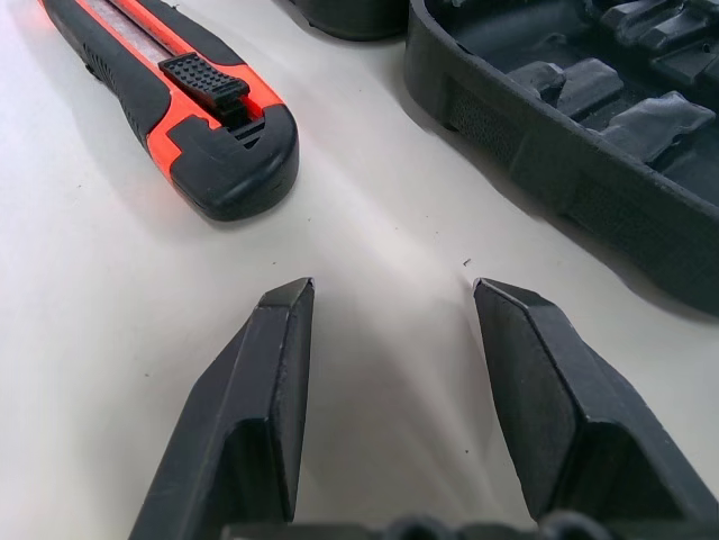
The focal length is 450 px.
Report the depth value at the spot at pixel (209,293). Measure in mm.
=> 113 millimeters.
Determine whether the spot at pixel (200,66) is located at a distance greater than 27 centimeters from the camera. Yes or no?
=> No.
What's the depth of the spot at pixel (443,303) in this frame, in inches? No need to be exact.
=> 4 inches.
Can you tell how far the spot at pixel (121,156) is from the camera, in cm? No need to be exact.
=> 14 centimeters.
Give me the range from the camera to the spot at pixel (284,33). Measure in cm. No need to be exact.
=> 17 centimeters.
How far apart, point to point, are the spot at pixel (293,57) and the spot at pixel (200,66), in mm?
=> 42 millimeters.
